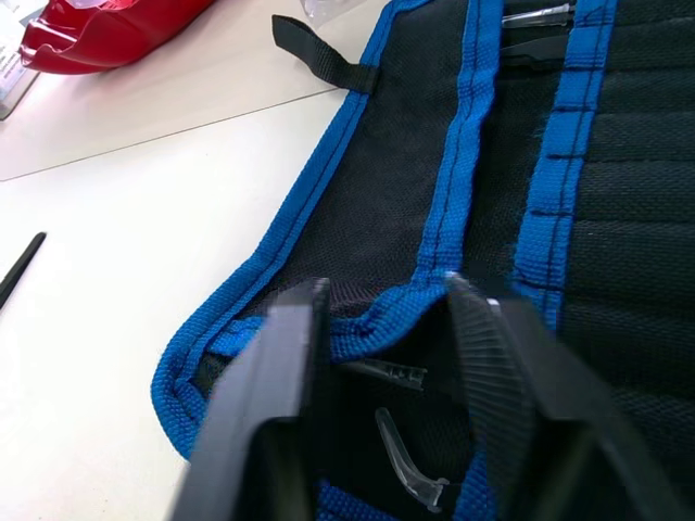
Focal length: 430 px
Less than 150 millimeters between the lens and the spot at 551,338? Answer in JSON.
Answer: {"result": true}
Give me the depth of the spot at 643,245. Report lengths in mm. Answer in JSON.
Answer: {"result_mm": 93}
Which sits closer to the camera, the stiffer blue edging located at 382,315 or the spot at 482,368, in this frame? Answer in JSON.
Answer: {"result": "spot at 482,368"}
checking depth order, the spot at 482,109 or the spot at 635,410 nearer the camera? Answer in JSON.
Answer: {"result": "spot at 635,410"}
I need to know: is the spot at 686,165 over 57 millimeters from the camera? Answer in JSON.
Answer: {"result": true}
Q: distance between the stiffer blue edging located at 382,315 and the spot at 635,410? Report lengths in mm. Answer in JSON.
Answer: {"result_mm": 54}
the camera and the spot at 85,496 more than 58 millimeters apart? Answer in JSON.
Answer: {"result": true}
